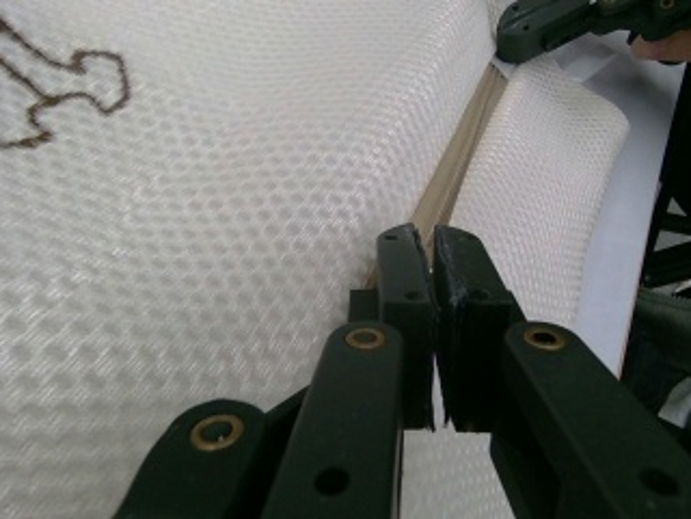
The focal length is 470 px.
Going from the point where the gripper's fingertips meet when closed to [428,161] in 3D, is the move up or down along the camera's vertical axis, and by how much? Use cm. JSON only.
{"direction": "up", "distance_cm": 3.8}

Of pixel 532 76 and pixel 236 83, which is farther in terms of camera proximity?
pixel 532 76

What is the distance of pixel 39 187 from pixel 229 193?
4.4 centimetres

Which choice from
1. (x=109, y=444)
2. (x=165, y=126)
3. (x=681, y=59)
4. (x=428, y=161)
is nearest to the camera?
(x=109, y=444)

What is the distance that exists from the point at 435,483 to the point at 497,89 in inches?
6.75

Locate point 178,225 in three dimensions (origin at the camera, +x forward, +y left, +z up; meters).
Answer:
(0.125, 0.043, 0.009)

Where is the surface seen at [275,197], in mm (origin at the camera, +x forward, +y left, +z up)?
(134, 19, 17)

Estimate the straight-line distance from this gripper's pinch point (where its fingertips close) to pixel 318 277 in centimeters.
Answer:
2.5

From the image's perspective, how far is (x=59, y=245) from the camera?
0.11 metres

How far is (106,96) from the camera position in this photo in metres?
0.13

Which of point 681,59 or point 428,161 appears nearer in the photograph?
point 428,161

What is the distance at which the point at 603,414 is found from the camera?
5.5 cm

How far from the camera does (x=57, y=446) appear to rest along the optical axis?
10.2 cm

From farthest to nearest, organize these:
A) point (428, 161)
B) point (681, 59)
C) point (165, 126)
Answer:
point (681, 59) > point (428, 161) > point (165, 126)

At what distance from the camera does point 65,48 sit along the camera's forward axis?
128mm

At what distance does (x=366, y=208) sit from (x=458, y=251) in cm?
4.4

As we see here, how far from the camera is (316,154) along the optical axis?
0.470 ft

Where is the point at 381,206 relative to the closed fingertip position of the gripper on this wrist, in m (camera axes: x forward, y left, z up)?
(0.030, 0.007, 0.018)

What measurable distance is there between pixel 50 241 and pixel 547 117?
204mm

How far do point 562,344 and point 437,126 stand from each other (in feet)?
0.41

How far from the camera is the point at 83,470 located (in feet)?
0.34

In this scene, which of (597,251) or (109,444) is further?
(597,251)

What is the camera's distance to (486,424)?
0.271ft

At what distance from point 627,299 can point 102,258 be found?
0.22 metres

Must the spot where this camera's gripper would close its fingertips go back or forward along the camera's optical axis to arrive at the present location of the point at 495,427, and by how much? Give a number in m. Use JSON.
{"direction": "back", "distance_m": 0.030}

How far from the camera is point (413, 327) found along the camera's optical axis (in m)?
0.08

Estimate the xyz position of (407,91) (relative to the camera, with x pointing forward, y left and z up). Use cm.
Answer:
(17.0, -2.3, 6.1)
